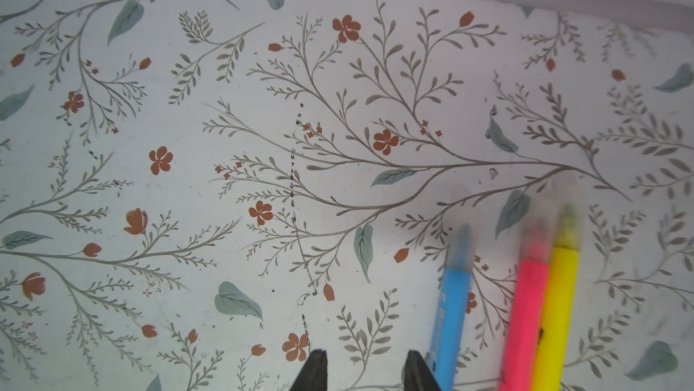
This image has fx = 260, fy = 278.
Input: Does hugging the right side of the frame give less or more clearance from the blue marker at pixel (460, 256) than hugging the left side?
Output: Less.
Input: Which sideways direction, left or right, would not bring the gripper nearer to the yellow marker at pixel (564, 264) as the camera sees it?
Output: Left.
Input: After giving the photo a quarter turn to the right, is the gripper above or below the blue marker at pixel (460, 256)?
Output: Above.
